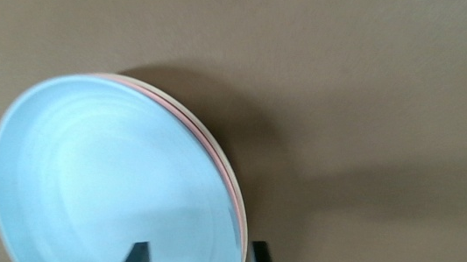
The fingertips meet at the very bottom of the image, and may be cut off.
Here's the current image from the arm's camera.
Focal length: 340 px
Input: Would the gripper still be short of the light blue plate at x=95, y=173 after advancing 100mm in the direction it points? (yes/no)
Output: no
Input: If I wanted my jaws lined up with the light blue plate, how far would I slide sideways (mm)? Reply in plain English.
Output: Looks like 74mm to the left.
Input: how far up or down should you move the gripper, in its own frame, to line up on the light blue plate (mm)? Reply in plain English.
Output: Target offset 26mm up.
